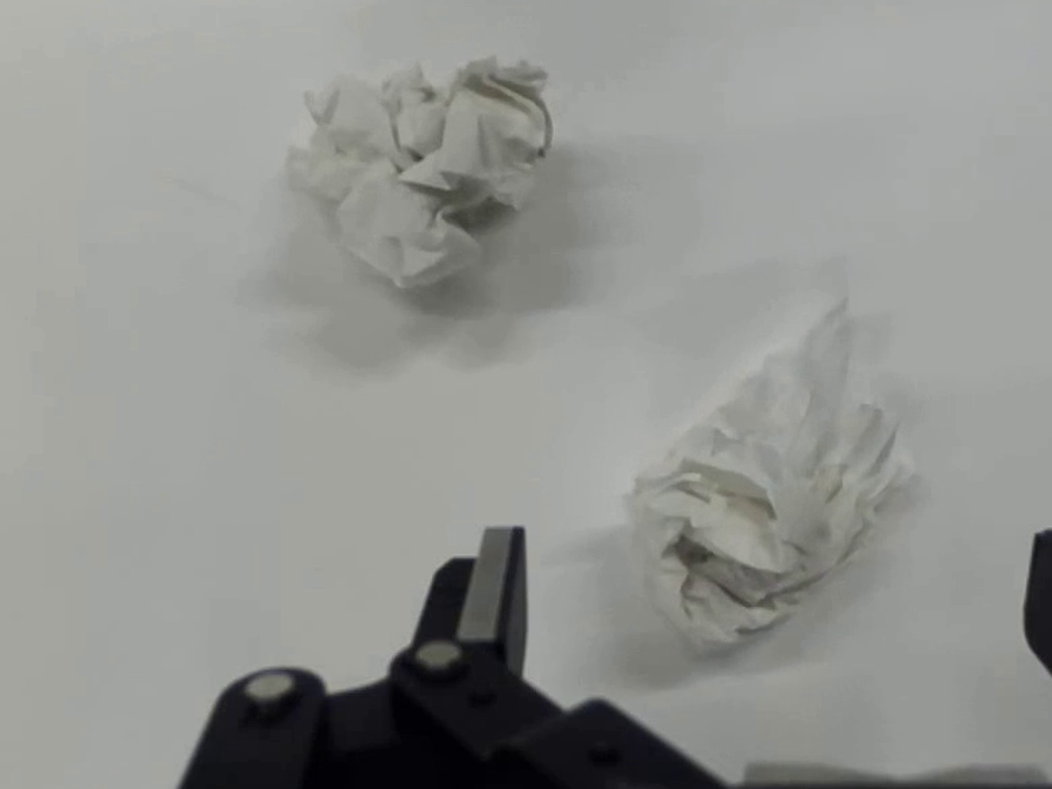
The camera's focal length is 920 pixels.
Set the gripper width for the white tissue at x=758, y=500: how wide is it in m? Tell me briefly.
Around 0.043m across.
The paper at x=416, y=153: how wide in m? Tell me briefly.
Looks like 0.043m.
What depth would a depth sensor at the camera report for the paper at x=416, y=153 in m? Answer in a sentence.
The paper at x=416, y=153 sits about 0.166m away.
